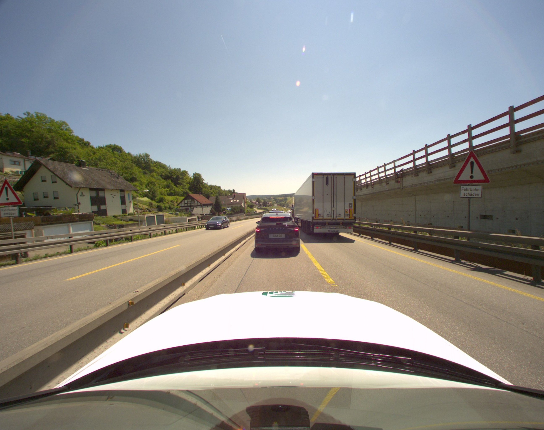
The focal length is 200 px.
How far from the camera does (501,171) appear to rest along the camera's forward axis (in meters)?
8.31

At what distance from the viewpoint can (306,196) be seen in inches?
566

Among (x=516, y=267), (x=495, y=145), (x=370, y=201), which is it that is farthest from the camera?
(x=370, y=201)

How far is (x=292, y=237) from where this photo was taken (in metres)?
7.40

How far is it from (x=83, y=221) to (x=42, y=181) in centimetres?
1647

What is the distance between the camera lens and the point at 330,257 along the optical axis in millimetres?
6960

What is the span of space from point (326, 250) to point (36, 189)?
52.7 metres

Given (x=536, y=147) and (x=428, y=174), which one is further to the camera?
(x=428, y=174)

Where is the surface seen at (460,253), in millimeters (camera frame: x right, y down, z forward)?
(6577, 1383, 7264)

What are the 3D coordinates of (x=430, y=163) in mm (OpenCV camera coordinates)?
(9057, -2909, 11937)

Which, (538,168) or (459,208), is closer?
(538,168)

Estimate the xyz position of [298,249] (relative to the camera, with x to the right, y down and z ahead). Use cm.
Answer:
(89, 133, 778)

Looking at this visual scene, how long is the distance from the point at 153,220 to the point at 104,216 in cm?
893

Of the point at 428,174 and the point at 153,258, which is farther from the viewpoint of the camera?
the point at 428,174

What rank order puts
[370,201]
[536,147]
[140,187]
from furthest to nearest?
[140,187]
[370,201]
[536,147]

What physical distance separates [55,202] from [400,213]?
52658 millimetres

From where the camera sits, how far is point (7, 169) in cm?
4758

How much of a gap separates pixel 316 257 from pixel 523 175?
28.8ft

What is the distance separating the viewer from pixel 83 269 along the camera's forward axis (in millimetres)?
6406

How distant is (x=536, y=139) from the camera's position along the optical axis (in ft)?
23.1

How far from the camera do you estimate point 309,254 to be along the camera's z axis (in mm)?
7585

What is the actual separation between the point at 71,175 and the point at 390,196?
51.1m

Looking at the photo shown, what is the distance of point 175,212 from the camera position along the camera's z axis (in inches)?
2723
